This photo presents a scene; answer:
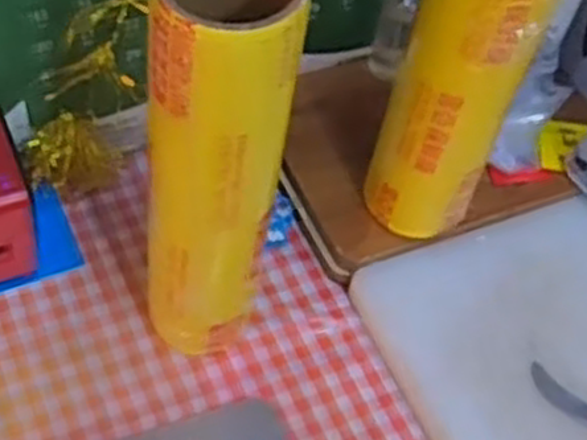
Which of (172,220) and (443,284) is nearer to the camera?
(172,220)

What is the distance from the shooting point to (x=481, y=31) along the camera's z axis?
0.643m

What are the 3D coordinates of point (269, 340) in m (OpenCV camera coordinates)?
(-0.021, 0.100, 0.795)

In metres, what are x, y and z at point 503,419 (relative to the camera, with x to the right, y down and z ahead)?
(0.160, 0.153, 0.740)

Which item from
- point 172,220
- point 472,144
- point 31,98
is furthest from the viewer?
point 31,98

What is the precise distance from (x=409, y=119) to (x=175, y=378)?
10.90 inches

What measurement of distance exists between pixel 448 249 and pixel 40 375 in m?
0.365

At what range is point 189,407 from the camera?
2.484 ft

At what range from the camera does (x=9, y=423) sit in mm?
735

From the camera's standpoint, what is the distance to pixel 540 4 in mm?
621

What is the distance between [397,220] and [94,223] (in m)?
0.267

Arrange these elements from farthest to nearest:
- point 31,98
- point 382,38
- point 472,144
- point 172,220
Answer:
point 382,38
point 31,98
point 472,144
point 172,220

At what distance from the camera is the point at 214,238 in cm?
66.0

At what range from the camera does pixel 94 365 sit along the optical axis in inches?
30.49

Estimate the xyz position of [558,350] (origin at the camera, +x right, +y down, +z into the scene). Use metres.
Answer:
(0.215, 0.106, 0.789)

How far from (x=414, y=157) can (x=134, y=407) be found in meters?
0.296

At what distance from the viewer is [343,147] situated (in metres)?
0.861

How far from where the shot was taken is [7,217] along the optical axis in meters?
0.735

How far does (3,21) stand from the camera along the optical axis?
74.7cm

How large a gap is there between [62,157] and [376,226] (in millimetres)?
276

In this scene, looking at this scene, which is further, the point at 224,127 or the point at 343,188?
the point at 343,188

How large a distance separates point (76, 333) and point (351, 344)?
0.757ft

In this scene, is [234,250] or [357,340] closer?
[234,250]
